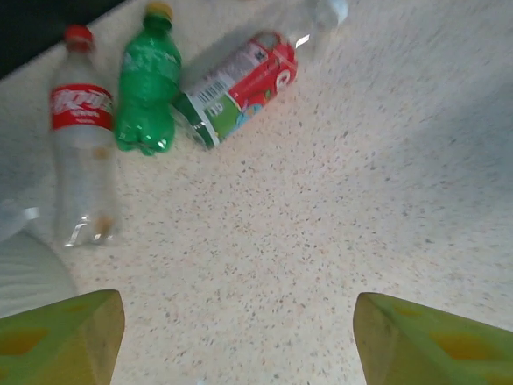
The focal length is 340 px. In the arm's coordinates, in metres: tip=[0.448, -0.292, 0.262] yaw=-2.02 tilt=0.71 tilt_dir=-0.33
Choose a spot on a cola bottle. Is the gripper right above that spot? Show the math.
Cola bottle: at (82, 167)
Going straight down, the gripper lands at: (265, 277)
Error right in the image ≈ -0.181 m
Error up in the image ≈ 0.106 m
Image right, in the arm's axes = (cos(yaw), sin(yaw)) = (cos(-2.02), sin(-2.02)) = (-0.434, -0.901)
Image up, in the arm's axes = (-sin(yaw), cos(yaw)) = (0.901, -0.434)
Move = error right × image right + error up × image up = -0.181 × (-0.434, -0.901) + 0.106 × (0.901, -0.434) = (0.174, 0.117) m
New position = tip + move = (0.448, -0.292) + (0.174, 0.117) = (0.622, -0.175) m
Distance to move = √(0.174² + 0.117²) = 0.210 m
Lined up (within 0.02 m)? 0.210 ≥ 0.02, so no
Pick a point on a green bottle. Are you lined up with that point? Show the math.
Green bottle: at (145, 93)
Going straight down, the gripper lands at: (265, 277)
Error right in the image ≈ -0.110 m
Error up in the image ≈ 0.171 m
Image right, in the arm's axes = (cos(yaw), sin(yaw)) = (cos(-2.02), sin(-2.02)) = (-0.434, -0.901)
Image up, in the arm's axes = (-sin(yaw), cos(yaw)) = (0.901, -0.434)
Move = error right × image right + error up × image up = -0.110 × (-0.434, -0.901) + 0.171 × (0.901, -0.434) = (0.202, 0.025) m
New position = tip + move = (0.448, -0.292) + (0.202, 0.025) = (0.650, -0.267) m
Distance to move = √(0.202² + 0.025²) = 0.204 m
Lined up (within 0.02 m)? 0.204 ≥ 0.02, so no
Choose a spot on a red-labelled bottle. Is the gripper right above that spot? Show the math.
Red-labelled bottle: at (242, 80)
Going straight down, the gripper lands at: (265, 277)
Error right in the image ≈ -0.016 m
Error up in the image ≈ 0.173 m
Image right, in the arm's axes = (cos(yaw), sin(yaw)) = (cos(-2.02), sin(-2.02)) = (-0.434, -0.901)
Image up, in the arm's axes = (-sin(yaw), cos(yaw)) = (0.901, -0.434)
Move = error right × image right + error up × image up = -0.016 × (-0.434, -0.901) + 0.173 × (0.901, -0.434) = (0.163, -0.061) m
New position = tip + move = (0.448, -0.292) + (0.163, -0.061) = (0.611, -0.353) m
Distance to move = √(0.163² + (-0.061)²) = 0.174 m
Lined up (within 0.02 m)? 0.174 ≥ 0.02, so no
